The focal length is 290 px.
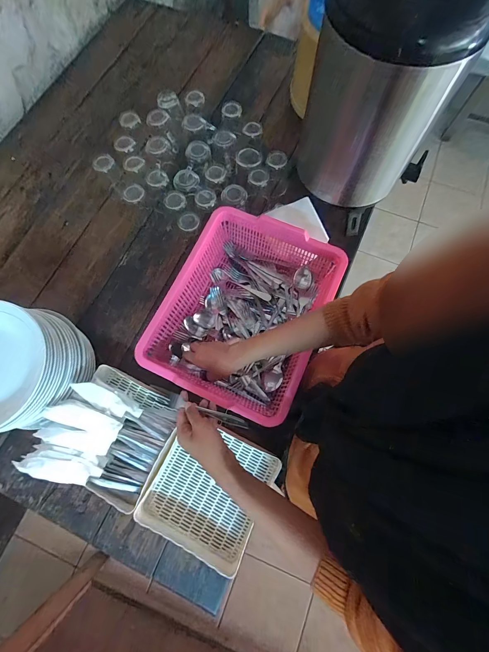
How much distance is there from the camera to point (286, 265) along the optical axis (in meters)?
0.686

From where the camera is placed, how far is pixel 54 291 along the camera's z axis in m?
0.702

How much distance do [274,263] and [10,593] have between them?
5.163ft

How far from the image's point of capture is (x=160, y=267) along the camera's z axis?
726mm

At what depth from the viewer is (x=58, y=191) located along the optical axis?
80.7 centimetres

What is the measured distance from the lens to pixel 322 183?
0.644 metres

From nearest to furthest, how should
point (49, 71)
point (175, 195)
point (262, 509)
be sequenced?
point (262, 509) < point (175, 195) < point (49, 71)

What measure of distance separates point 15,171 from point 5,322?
0.611m

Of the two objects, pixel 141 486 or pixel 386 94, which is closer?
pixel 386 94

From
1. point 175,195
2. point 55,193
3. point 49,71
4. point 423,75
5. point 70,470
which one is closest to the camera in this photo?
point 423,75

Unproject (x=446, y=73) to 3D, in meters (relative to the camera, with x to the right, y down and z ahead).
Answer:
(0.292, -0.366, 0.414)

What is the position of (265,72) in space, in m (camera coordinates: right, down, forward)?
(0.074, -0.883, 0.996)

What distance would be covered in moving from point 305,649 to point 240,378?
1.193 m

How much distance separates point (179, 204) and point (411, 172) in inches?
21.04

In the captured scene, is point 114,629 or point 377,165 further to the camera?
point 114,629

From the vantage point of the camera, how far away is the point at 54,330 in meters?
0.555

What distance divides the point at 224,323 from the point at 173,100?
25.08 inches

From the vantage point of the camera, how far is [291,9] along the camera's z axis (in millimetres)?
1402

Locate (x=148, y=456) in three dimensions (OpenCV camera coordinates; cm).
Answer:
(-19.6, 26.6, 58.3)

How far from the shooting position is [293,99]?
0.842m

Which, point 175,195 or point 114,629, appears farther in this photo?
point 114,629

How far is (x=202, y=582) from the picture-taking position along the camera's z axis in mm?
548

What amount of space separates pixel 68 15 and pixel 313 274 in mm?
1140
